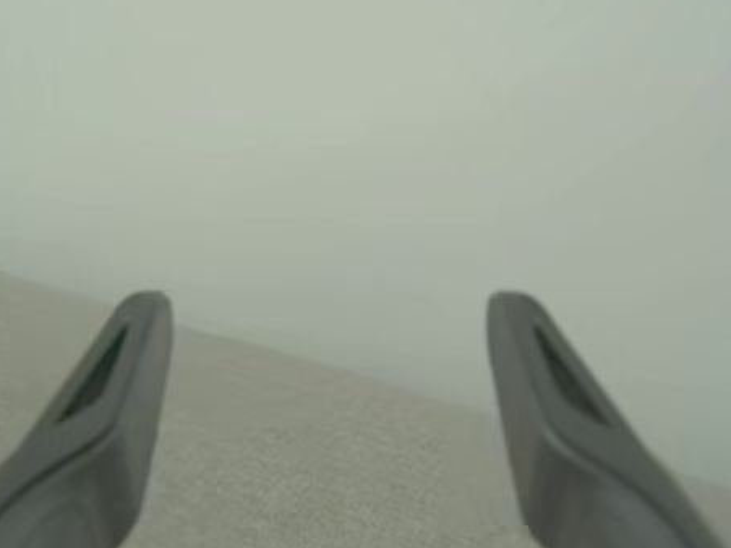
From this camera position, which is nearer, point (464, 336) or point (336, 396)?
point (336, 396)

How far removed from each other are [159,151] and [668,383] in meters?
0.477

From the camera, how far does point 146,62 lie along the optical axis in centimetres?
69.8

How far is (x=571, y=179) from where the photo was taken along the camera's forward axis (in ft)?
1.959

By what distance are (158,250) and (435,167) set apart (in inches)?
11.44

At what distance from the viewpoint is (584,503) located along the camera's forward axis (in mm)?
78

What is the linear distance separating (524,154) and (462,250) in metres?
0.091

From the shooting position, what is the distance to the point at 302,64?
64.6 cm

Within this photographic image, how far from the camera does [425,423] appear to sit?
0.459 meters

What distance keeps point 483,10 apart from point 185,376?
34.1 centimetres

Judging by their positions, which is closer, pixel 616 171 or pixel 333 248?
pixel 616 171

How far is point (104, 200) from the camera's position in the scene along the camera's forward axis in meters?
0.760

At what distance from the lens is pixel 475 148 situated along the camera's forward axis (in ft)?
2.017

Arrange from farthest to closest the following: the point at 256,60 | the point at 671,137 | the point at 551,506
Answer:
the point at 256,60
the point at 671,137
the point at 551,506

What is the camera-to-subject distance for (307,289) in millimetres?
706

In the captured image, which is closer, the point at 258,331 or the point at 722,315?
the point at 722,315

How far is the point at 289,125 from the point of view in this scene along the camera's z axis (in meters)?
0.667

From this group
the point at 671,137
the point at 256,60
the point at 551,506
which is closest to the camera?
the point at 551,506

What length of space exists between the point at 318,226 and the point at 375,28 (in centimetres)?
17.2

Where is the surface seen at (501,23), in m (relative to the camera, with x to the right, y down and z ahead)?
(0.099, -0.184, 0.583)

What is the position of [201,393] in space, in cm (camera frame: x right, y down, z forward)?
(-9.5, 6.9, 45.2)

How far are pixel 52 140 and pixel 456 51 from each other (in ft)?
1.357

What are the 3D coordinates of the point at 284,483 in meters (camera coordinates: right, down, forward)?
(-0.039, 0.101, 0.377)
